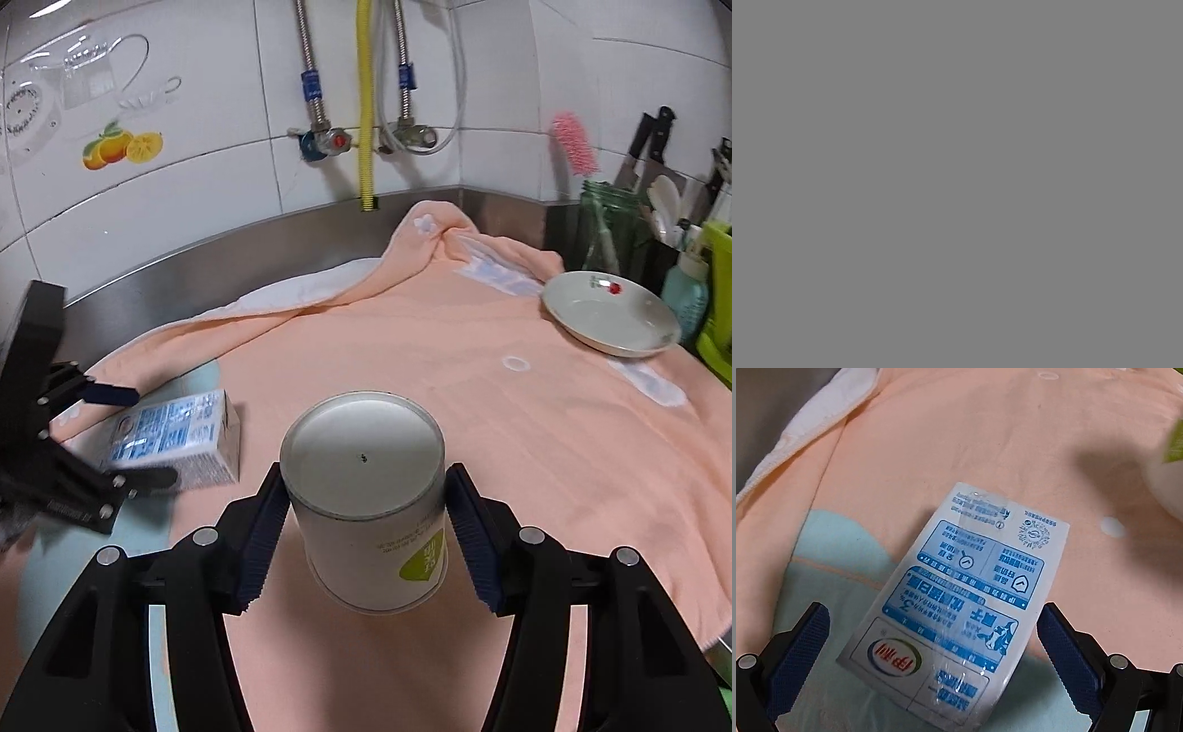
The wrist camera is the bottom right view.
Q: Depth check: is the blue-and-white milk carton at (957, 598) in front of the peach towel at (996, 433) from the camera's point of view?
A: yes
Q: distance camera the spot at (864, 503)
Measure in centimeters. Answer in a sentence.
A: The spot at (864, 503) is at a depth of 19 centimeters.
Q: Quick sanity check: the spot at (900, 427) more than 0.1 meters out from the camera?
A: yes
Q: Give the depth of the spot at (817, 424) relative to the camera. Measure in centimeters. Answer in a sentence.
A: Along the camera's viewing axis, the spot at (817, 424) is 20 centimeters out.
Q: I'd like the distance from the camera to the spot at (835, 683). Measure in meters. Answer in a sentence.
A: The depth of the spot at (835, 683) is 0.13 meters.
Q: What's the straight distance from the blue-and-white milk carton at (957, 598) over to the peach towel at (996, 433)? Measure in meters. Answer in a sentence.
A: Taking depth into account, the blue-and-white milk carton at (957, 598) and the peach towel at (996, 433) are 0.17 meters apart.
